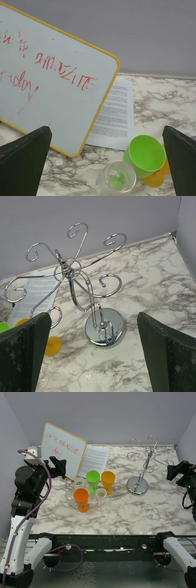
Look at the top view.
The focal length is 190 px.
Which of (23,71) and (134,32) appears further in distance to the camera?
(134,32)

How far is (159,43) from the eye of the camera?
703 mm

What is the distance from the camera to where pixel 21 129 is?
51.5 centimetres

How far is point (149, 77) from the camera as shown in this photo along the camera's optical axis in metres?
0.816

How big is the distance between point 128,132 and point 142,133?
0.052m

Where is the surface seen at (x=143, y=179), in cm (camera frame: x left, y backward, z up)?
(-12.9, -51.4, -23.1)

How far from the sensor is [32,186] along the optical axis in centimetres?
11.8

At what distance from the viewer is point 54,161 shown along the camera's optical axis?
505 millimetres

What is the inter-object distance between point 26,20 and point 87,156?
0.383 m

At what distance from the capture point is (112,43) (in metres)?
0.674

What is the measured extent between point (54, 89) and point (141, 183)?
0.347 meters

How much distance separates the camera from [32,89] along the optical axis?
0.496 meters

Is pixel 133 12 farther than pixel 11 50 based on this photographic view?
Yes

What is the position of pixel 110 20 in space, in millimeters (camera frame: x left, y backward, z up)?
(-40, -604, 242)

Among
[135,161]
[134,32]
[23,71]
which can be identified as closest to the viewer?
[135,161]

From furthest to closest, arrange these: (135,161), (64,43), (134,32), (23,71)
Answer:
(134,32), (23,71), (64,43), (135,161)

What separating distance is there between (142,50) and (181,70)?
0.848 ft

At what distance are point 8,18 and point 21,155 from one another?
478mm

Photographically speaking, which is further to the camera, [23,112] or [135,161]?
[23,112]

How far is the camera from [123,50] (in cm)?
70.5

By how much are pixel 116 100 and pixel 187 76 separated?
438 mm

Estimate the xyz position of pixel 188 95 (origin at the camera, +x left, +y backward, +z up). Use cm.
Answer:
(-39.6, -79.4, 1.4)

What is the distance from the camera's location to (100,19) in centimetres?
59.6
